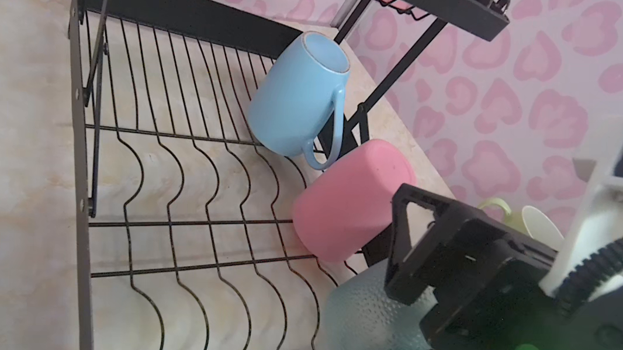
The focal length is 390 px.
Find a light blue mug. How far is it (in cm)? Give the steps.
Location: (299, 93)
Edges: (264, 79), (343, 111)
Size in pixels = sqrt((343 - 264)^2 + (111 - 79)^2) = 85 px
Physical size ≈ 8.6 cm
Depth = focal length * physical size / size in pixels = 390 * 8.6 / 85 = 39.5 cm
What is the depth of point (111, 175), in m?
0.325
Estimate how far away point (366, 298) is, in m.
0.312
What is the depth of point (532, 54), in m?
0.584
